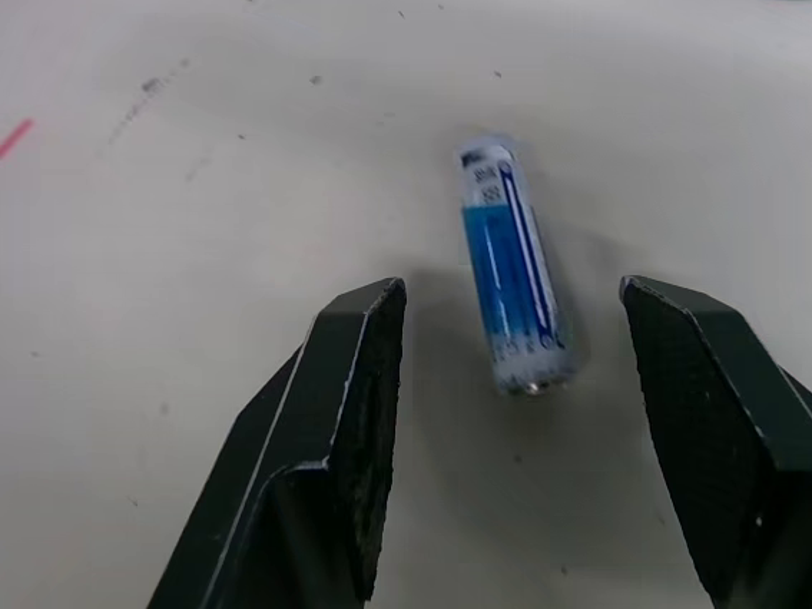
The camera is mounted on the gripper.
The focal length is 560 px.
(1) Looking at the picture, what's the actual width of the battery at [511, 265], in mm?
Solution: 14 mm.
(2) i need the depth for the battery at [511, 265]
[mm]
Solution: 106 mm.
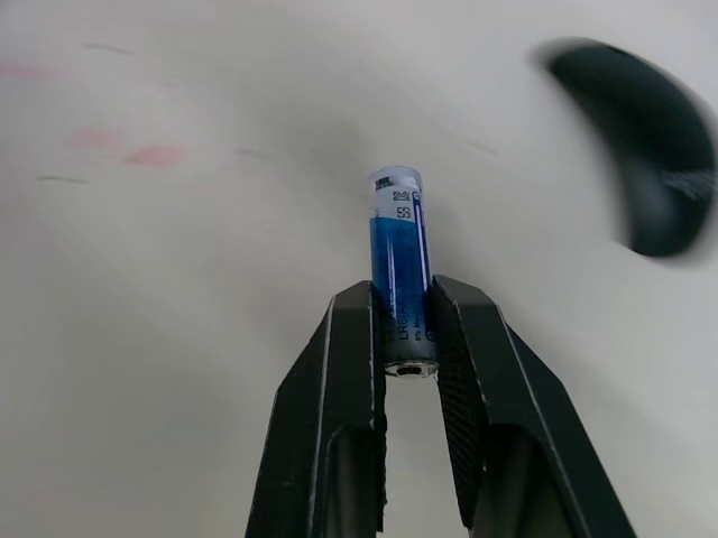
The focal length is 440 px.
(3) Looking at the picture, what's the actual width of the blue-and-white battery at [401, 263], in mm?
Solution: 13 mm.
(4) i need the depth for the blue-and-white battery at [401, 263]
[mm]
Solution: 97 mm.
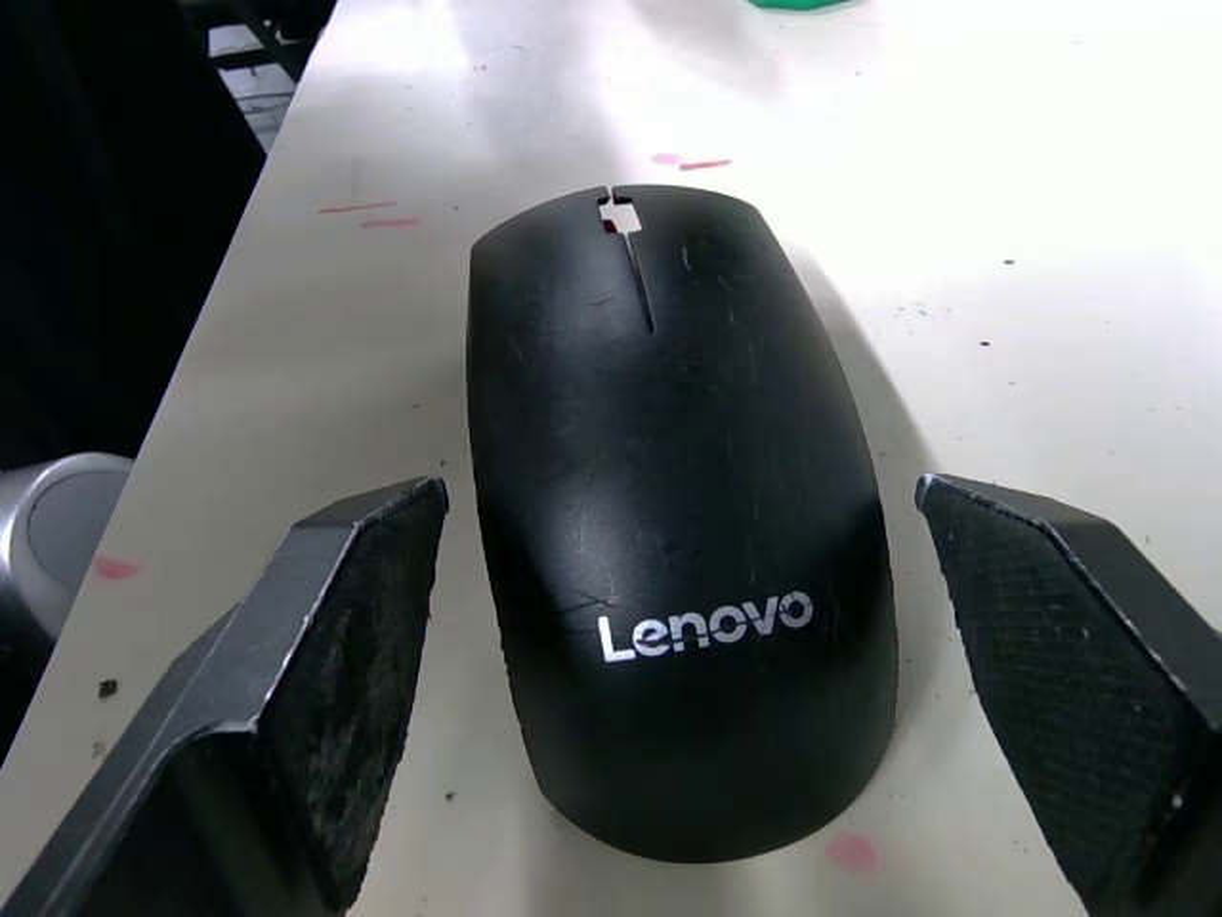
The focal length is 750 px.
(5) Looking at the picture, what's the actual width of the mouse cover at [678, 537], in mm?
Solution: 58 mm.
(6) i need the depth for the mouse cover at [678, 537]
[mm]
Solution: 94 mm.
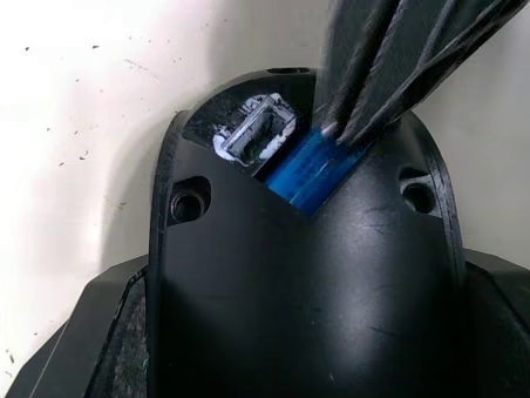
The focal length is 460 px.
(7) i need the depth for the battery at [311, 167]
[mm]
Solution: 82 mm.
